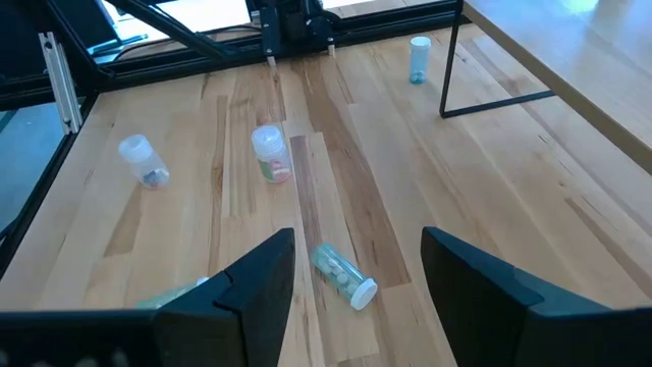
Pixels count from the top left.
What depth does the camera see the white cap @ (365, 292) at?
About 27.1 cm from the camera.
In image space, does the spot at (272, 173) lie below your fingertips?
No.
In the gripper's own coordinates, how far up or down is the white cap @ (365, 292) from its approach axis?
It's 12.2 cm down in the gripper's frame.
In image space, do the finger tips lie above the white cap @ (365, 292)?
Yes.
